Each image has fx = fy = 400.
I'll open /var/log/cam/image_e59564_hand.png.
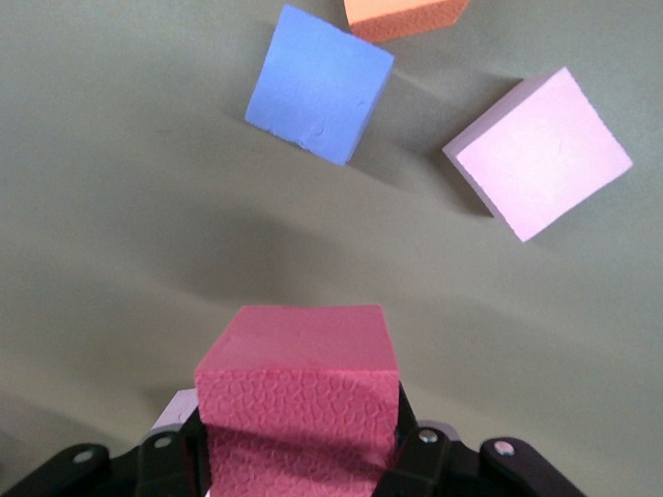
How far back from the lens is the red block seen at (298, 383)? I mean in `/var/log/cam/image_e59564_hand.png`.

11.1 centimeters

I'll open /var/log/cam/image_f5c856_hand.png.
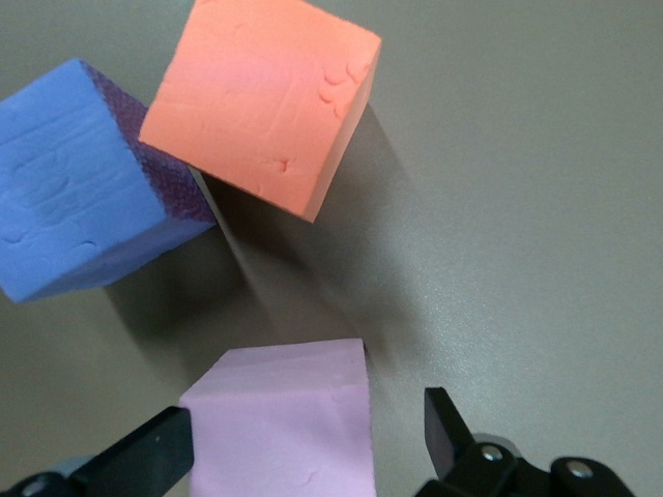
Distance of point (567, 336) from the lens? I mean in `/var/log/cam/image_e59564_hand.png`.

28.4 centimeters

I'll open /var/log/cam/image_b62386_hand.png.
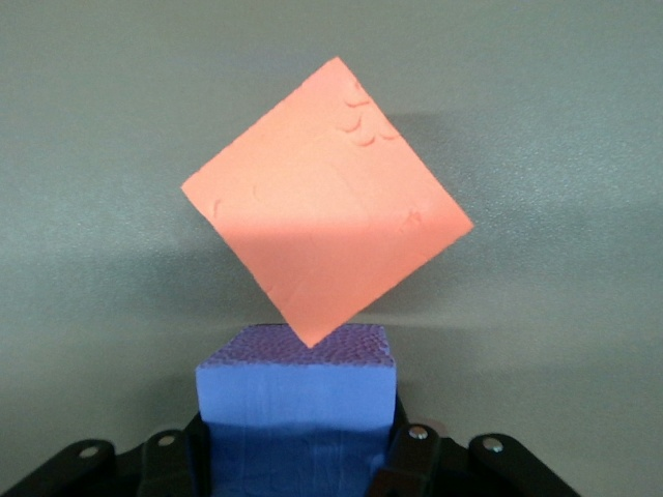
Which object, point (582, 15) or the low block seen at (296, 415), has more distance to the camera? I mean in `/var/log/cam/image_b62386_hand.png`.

point (582, 15)

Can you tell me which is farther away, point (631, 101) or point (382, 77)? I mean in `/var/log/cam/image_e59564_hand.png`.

point (631, 101)

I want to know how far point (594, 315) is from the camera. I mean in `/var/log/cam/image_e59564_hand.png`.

27.7 centimeters

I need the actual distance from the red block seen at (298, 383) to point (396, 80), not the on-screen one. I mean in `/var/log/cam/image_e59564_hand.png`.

20.4 centimeters

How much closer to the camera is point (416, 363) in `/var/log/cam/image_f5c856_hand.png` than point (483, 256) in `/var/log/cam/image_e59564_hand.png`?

8.8 centimeters

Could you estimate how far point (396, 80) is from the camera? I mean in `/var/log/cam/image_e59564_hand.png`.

24.9 centimeters

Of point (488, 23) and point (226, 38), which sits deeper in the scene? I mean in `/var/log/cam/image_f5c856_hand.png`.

point (488, 23)

